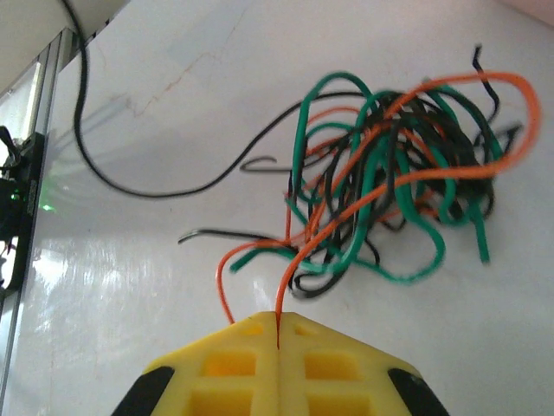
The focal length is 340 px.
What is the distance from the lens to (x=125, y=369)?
20.4cm

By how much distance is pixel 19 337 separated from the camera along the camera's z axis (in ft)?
0.920

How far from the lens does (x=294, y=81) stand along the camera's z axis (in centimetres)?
21.2

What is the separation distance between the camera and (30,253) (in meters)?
0.326

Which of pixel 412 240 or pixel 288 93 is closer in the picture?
pixel 412 240

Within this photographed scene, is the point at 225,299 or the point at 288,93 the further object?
the point at 288,93

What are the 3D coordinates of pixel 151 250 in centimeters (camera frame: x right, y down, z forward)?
(-8.3, 2.8, 23.0)

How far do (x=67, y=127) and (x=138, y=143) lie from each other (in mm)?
155

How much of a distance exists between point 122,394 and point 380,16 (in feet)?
0.872

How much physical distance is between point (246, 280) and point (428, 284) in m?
0.089

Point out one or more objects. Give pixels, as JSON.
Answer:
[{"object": "thin orange cable", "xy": [295, 265]}, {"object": "loose black wire", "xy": [156, 195]}]

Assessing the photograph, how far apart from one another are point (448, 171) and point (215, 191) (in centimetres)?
14.5

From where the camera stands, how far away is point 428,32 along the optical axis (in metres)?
0.173

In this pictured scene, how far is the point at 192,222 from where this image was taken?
8.56 inches

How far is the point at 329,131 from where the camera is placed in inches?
7.28

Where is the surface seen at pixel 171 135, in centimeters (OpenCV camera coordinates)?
(-8.0, -5.6, 26.4)

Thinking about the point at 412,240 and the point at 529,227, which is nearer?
the point at 529,227

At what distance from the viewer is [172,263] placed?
0.704 feet
